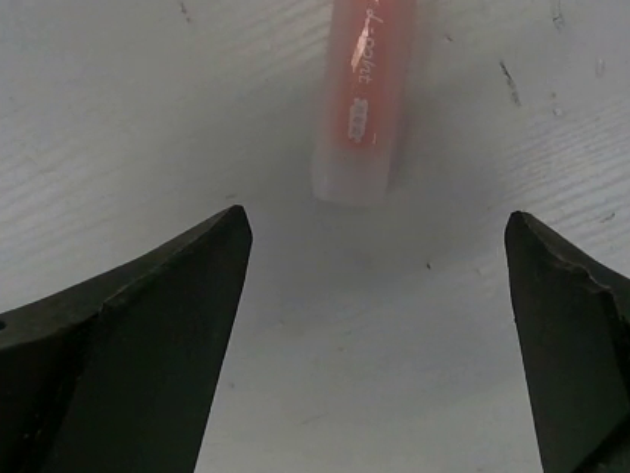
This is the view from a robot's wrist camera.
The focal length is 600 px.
| forward reach from fingertips to the orange marker | 2 inches. |
